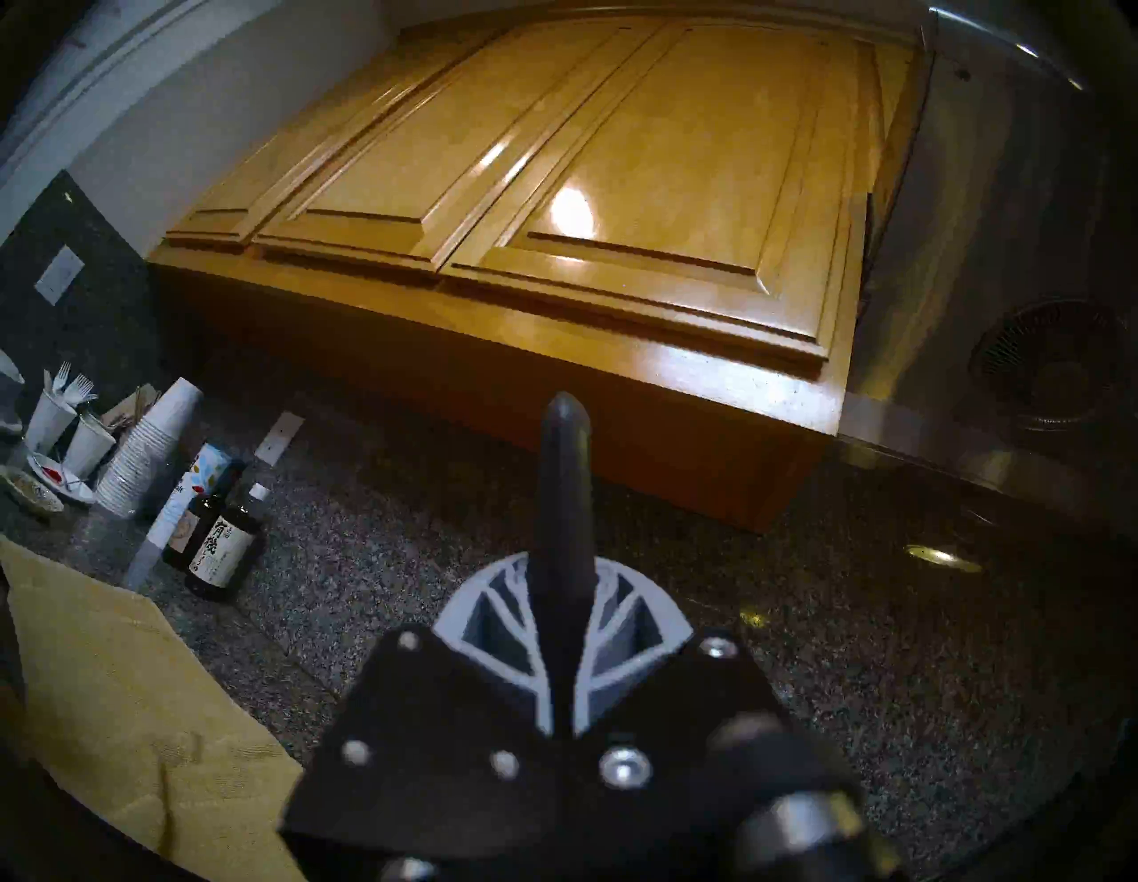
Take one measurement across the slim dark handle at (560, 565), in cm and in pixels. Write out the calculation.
Physical size ≈ 1.6 cm
Edges: (527, 565), (594, 565)
Size in pixels = 594 − 527 = 67 px
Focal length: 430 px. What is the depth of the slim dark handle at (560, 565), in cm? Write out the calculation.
Distance = focal length × physical size / size in pixels = 430 × 1.6 / 67 = 10.3 cm
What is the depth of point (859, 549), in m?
0.53
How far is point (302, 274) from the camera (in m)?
0.58
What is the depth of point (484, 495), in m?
0.68
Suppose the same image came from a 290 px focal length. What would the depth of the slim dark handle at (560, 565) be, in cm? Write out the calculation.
Distance = focal length × physical size / size in pixels = 290 × 1.6 / 67 = 6.9 cm
